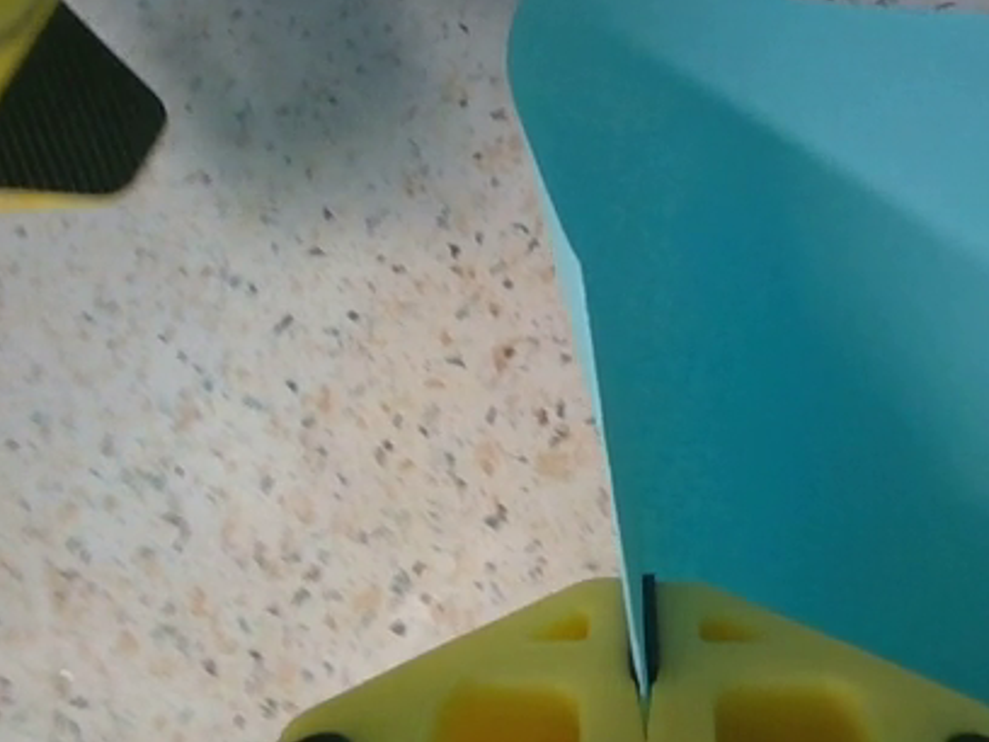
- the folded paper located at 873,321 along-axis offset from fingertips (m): 0.045
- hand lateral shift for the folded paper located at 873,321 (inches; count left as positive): -1.2
